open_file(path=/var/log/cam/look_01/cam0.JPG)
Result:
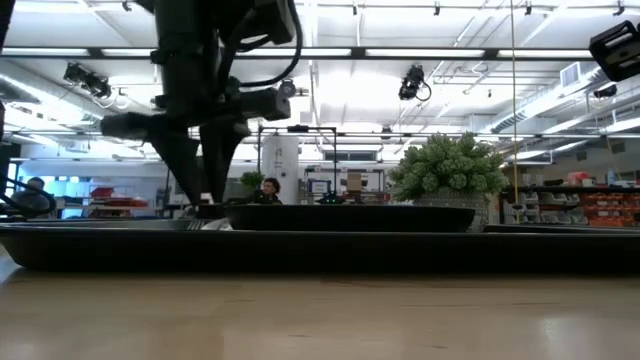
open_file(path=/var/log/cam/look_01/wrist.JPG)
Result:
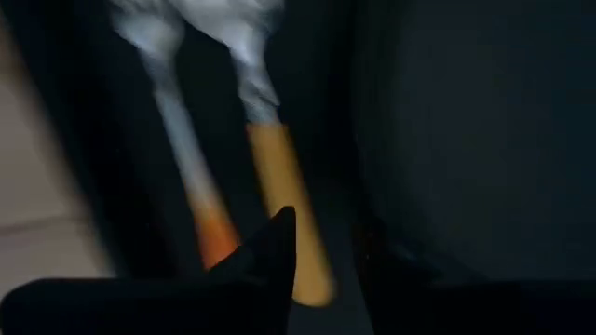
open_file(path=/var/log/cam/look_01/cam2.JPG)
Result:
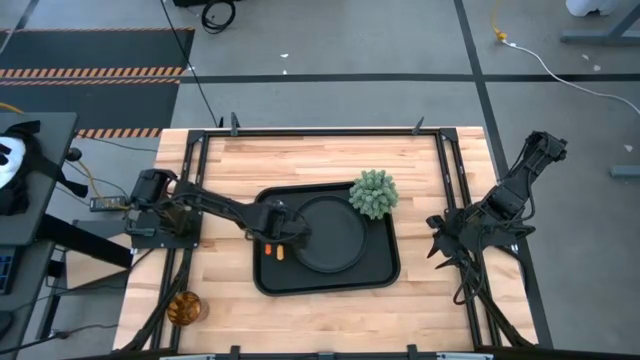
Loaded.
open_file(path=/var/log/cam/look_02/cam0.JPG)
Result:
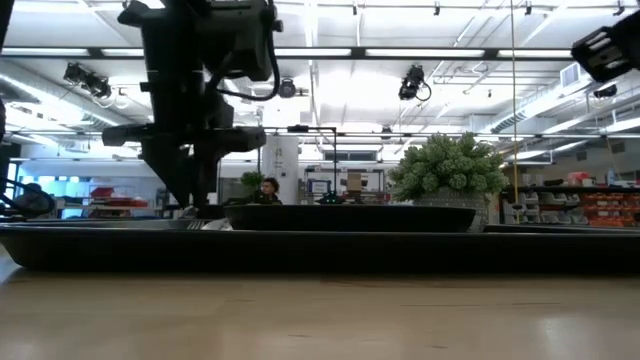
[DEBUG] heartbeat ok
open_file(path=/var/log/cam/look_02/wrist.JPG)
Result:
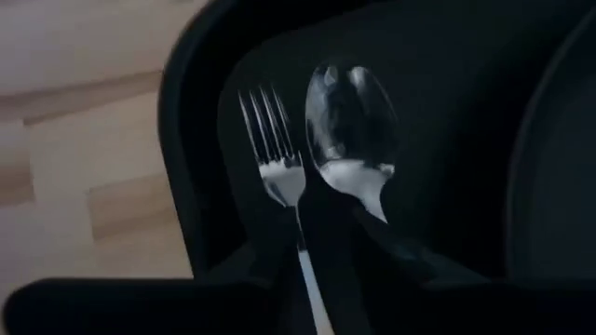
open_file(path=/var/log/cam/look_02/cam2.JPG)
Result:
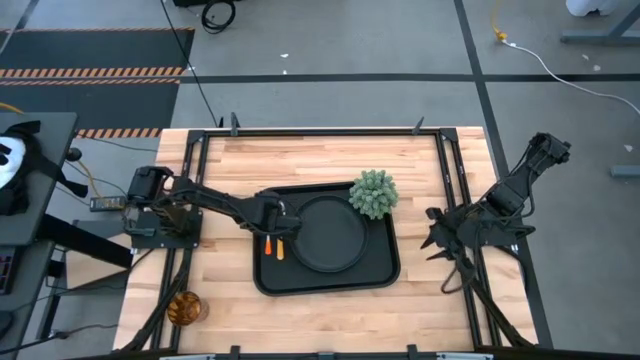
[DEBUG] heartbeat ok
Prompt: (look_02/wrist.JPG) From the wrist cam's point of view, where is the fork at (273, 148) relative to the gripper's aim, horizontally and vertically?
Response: The lateral and vertical move bringing the gripper in line with the fork at (273, 148) is 2.4 centimeters to the left and 1.3 centimeters up.

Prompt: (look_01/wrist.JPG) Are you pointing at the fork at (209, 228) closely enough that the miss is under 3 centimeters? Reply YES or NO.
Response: NO

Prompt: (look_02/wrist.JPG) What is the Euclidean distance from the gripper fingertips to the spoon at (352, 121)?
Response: The gap between the jaw tips and the spoon at (352, 121) is about 5.9 centimeters.

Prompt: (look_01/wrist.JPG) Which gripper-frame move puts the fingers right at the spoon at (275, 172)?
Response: My fingers reach the spoon at (275, 172) once I move 2.3 centimeters to the left, 0.5 centimeters up and 4.0 centimeters forward.

